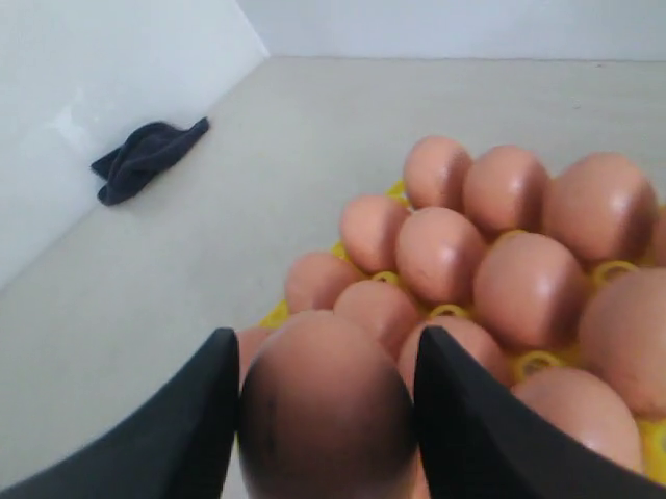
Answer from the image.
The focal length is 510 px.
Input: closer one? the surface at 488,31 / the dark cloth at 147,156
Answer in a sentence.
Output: The nearer to the camera, of the surface at 488,31 and the dark cloth at 147,156, is the surface at 488,31.
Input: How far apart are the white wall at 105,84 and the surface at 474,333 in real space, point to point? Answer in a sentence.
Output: The real-world distance between the white wall at 105,84 and the surface at 474,333 is approximately 791 mm.
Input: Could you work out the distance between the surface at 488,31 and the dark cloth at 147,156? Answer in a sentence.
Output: distance from the surface at 488,31 to the dark cloth at 147,156 is roughly 536 mm
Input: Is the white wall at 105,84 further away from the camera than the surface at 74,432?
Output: yes
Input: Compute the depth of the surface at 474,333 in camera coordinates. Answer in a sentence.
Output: The depth of the surface at 474,333 is 192 mm.
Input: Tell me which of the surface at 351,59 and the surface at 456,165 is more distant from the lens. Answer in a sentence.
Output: Of the surface at 351,59 and the surface at 456,165, the one farther from the camera is the surface at 351,59.
